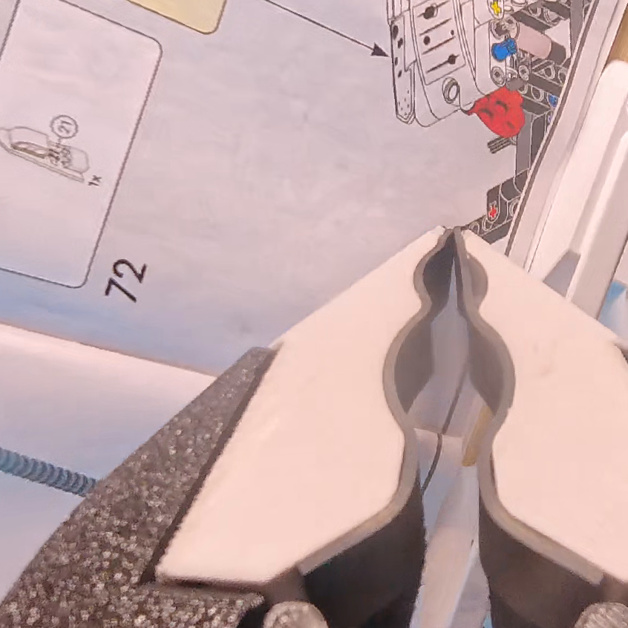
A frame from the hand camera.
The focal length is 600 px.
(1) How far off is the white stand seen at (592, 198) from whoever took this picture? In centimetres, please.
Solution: About 12.8 centimetres
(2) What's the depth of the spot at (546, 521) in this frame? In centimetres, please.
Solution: About 6.6 centimetres
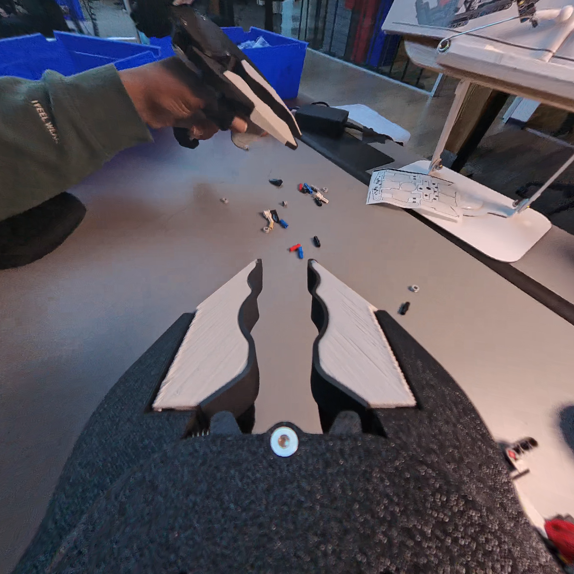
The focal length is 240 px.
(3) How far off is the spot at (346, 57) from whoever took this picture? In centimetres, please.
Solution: About 402.6 centimetres
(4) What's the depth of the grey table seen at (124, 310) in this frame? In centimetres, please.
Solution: About 22.5 centimetres
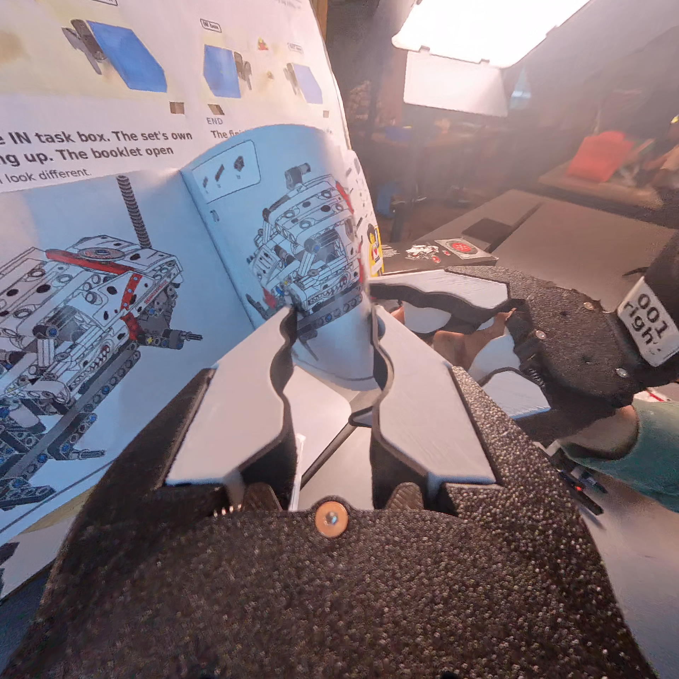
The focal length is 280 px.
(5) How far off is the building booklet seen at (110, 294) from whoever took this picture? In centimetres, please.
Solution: About 13.9 centimetres
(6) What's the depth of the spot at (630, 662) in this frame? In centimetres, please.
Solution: About 4.0 centimetres
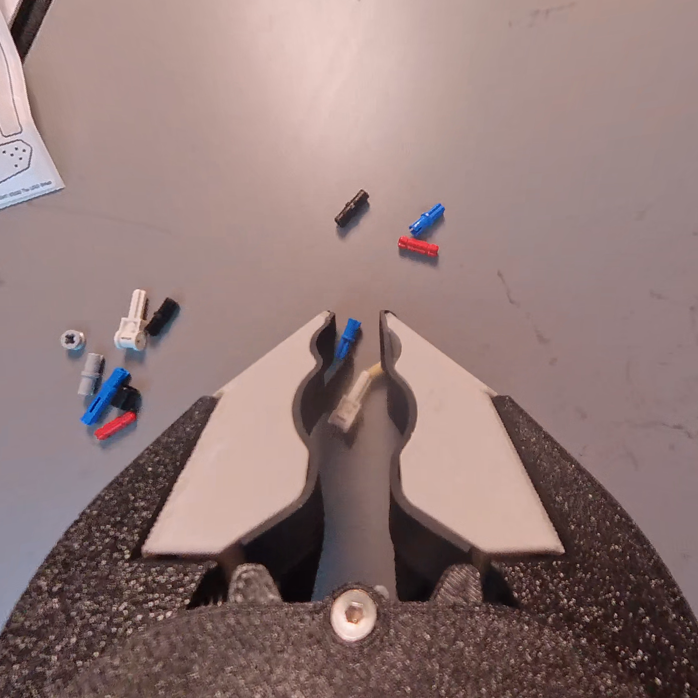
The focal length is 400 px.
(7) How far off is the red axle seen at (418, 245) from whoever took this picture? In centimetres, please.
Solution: About 15.4 centimetres
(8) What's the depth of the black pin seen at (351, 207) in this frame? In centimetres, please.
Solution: About 15.6 centimetres
